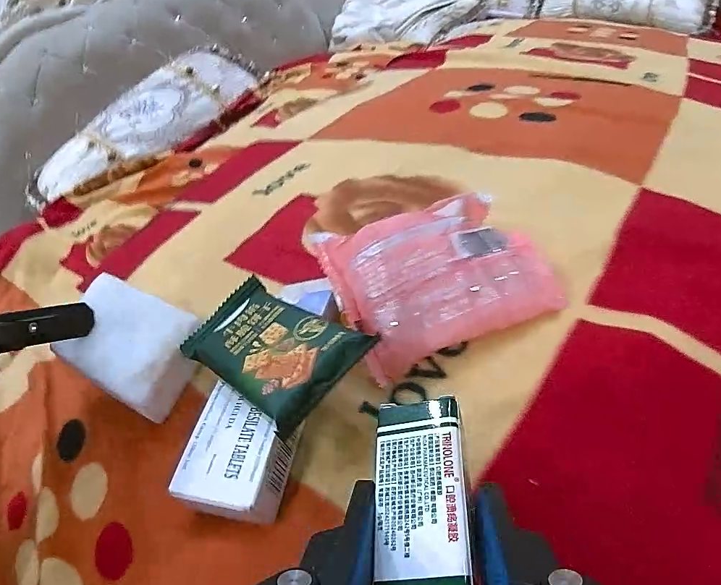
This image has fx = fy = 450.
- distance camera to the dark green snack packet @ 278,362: 17 cm.
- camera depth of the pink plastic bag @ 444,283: 19 cm.
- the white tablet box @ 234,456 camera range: 16 cm.
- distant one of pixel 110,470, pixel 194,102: Pixel 194,102.
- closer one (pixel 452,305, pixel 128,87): Pixel 452,305.
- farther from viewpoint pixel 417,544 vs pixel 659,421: Pixel 659,421.
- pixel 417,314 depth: 19 cm.
